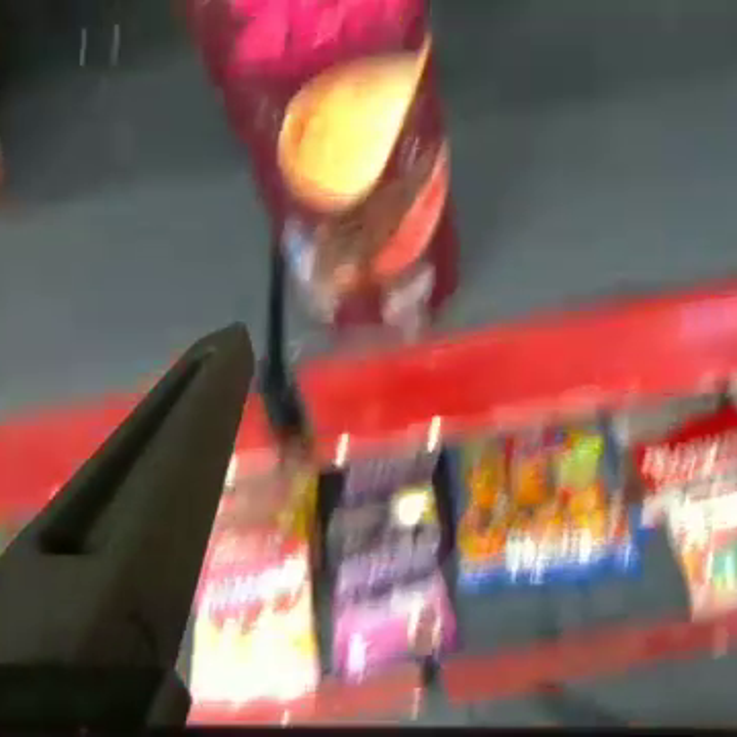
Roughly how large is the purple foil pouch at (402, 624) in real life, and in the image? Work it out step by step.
Real size ≈ 10.3 cm
Opposite edges: (334, 645), (451, 609)
Size in the image = √((451 - 334)² + (645 - 609)²) = 122 px
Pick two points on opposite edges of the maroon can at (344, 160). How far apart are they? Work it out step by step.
Real size ≈ 5.7 cm
Opposite edges: (257, 174), (447, 145)
Size in the image = √((447 - 257)² + (174 - 145)²) = 192 px
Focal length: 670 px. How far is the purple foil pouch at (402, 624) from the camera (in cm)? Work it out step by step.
Depth = focal length × real size / size in the image = 670 × 10.3 / 122 = 56.6 cm
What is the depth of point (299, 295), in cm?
23.4
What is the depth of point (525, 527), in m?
0.590
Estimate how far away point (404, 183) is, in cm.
19.5
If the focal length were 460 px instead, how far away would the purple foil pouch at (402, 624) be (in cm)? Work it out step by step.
Depth = focal length × real size / size in the image = 460 × 10.3 / 122 = 38.8 cm
